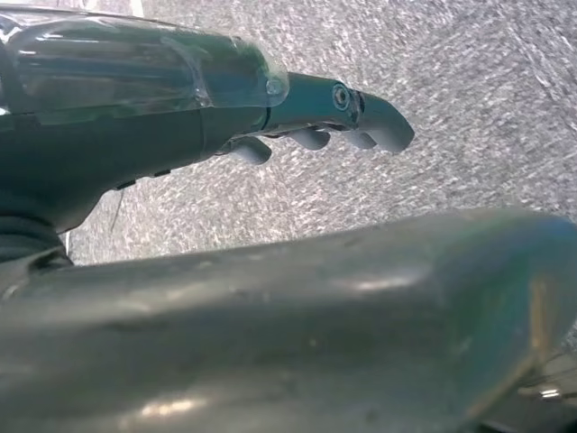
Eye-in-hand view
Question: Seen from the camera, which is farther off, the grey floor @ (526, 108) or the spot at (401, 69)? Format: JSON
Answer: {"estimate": "spot at (401, 69)"}

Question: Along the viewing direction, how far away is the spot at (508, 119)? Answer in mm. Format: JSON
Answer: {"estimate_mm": 219}

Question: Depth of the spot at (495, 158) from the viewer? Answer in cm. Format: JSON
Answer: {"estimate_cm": 22.3}

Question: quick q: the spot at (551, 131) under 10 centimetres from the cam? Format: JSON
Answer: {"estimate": false}

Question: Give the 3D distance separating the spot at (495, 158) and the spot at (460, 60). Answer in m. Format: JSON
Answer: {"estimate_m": 0.067}

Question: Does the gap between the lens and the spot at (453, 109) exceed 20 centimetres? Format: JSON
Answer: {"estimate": true}

